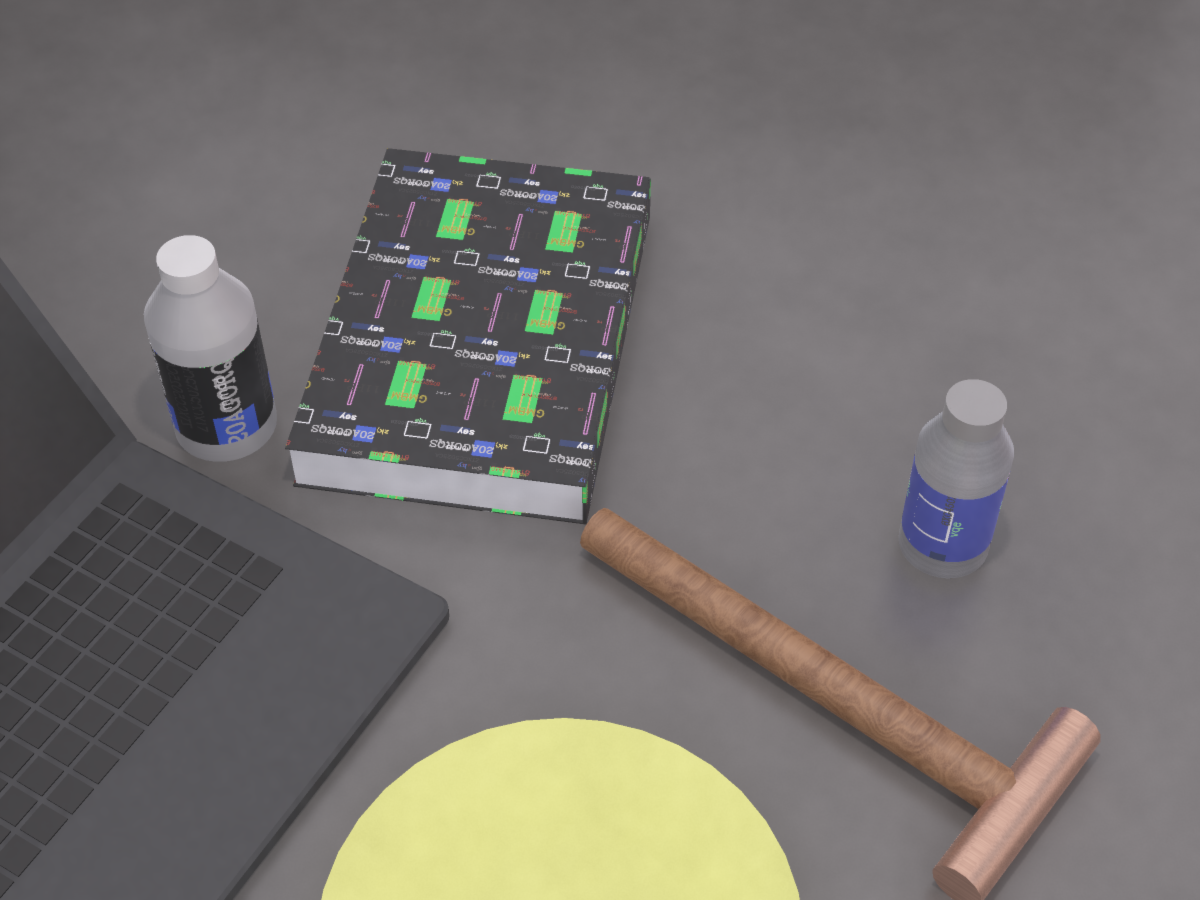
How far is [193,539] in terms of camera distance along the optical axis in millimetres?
1020

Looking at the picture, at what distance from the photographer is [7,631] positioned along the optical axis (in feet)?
3.226

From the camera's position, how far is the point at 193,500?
1.037 metres

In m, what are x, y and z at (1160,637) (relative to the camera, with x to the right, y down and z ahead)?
(0.292, 0.098, 0.995)

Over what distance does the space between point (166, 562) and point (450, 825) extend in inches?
8.66

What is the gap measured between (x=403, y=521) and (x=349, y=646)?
3.61 inches

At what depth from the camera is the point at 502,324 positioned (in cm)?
108.8

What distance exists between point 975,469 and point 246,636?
38.0cm

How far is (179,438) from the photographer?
3.513 ft

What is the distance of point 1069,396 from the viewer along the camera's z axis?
109.8 cm

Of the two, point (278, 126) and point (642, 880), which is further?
point (278, 126)

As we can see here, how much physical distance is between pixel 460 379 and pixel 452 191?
151 mm

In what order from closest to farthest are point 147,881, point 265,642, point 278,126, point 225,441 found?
point 147,881, point 265,642, point 225,441, point 278,126

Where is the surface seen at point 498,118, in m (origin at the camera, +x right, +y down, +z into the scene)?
(-0.066, -0.216, 1.248)

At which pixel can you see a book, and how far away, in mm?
(476, 337), 1082 mm

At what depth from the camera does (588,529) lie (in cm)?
101.2

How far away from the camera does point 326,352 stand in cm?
107.5

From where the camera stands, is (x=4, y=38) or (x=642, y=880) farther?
(x=4, y=38)

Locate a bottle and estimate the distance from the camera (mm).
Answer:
[957,482], 956 mm
